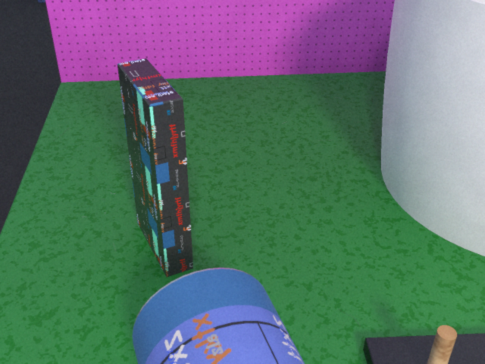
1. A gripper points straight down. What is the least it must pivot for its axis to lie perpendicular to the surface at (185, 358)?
30°
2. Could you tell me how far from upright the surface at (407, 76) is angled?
2°
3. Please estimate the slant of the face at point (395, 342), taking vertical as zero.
90°
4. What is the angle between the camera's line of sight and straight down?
55°
